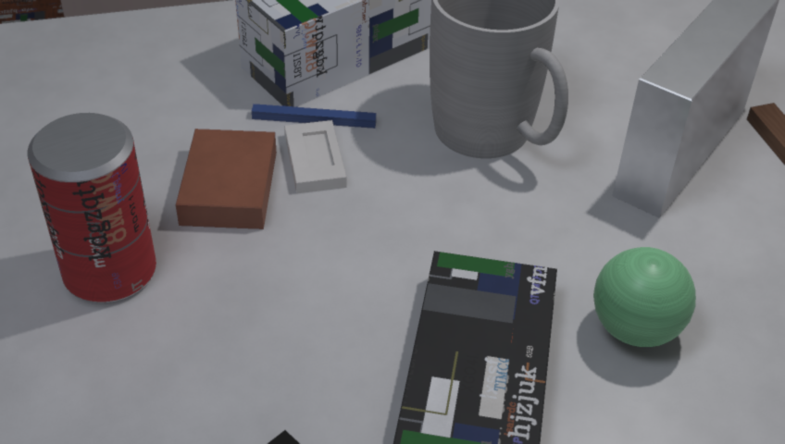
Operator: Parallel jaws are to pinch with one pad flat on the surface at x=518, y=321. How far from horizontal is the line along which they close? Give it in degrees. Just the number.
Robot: 90
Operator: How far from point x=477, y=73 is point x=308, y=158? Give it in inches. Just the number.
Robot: 5.9
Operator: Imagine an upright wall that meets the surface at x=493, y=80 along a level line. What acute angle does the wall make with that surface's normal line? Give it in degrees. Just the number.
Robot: 88
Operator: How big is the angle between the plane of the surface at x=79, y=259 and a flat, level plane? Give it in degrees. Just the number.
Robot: 90
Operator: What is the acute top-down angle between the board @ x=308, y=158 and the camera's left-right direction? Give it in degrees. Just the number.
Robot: 79
